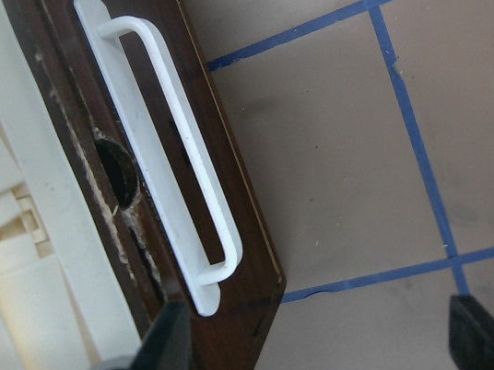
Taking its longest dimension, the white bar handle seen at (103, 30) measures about 6.5 in.
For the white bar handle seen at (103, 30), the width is 1.5 in.
